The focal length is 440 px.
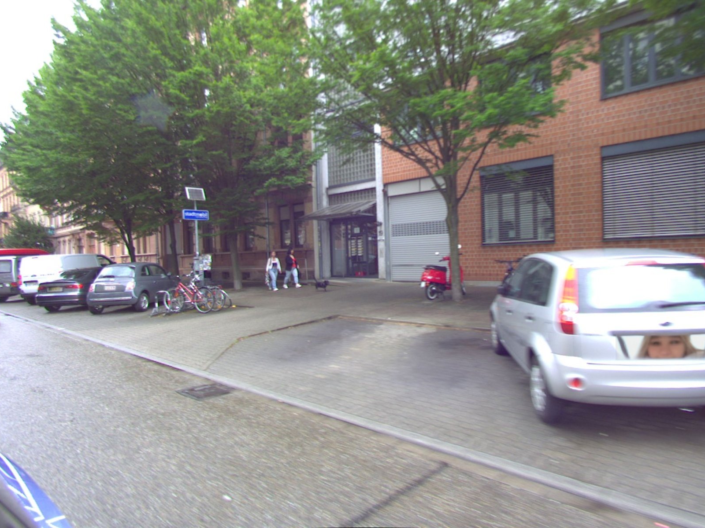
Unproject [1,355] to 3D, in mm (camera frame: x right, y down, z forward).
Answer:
(-6182, 1568, 7980)

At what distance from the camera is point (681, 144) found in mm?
10477

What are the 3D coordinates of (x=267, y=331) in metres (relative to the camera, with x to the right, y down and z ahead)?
(-1.75, 1.35, 9.16)

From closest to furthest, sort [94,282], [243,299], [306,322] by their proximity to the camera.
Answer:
[306,322]
[94,282]
[243,299]

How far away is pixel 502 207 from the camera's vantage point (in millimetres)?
13764

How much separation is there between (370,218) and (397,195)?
172 centimetres

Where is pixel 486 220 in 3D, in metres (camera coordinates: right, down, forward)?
(4.45, -1.40, 14.42)

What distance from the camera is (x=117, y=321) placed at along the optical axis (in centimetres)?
1236

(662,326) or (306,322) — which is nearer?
(662,326)

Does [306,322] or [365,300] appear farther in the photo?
[365,300]

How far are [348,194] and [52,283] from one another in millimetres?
10924

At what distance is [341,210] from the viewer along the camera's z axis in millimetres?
17573

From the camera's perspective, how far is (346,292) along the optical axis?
1480 cm

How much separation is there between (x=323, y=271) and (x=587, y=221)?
10922 millimetres

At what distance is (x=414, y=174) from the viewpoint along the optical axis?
15.9 m

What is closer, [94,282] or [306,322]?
[306,322]

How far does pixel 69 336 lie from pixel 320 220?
9354 millimetres

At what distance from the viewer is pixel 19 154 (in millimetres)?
21109

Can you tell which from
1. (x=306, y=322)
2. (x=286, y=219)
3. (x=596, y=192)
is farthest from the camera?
(x=286, y=219)

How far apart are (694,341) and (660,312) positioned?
10.9 inches

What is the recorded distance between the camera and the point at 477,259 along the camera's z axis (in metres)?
14.3

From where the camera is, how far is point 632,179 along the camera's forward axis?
11.3m

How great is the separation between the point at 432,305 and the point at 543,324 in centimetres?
716
